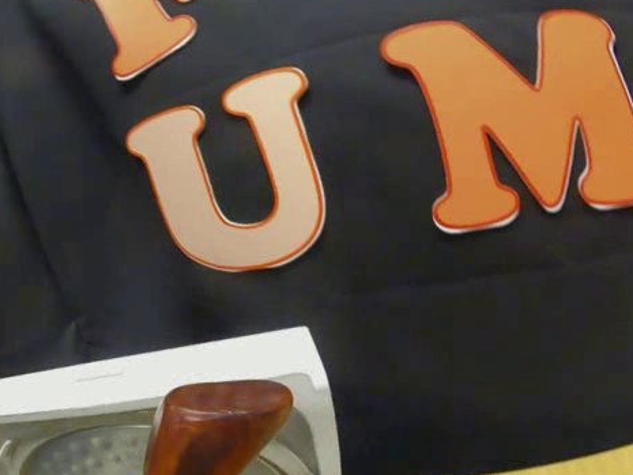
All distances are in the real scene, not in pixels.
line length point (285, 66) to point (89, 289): 0.550 meters
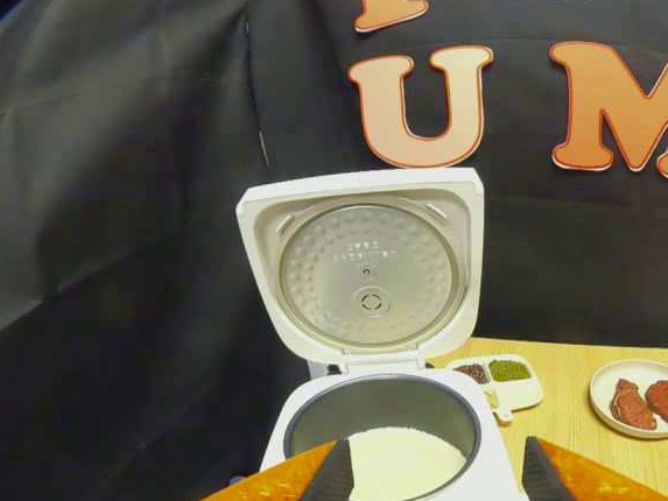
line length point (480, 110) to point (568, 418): 0.657 meters
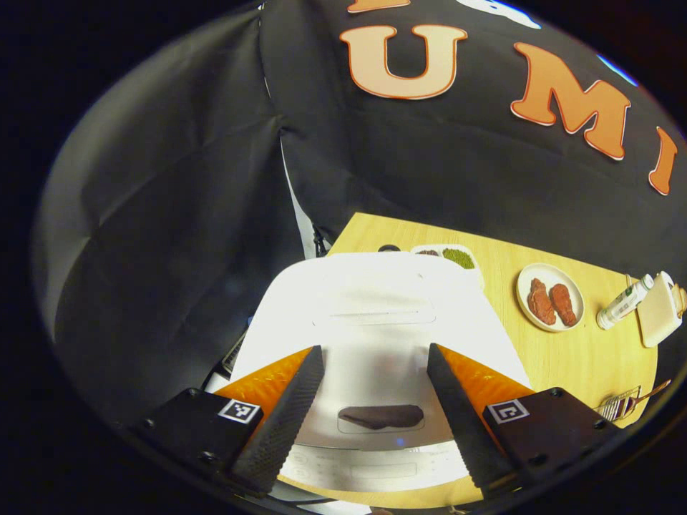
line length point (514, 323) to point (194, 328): 0.840 meters
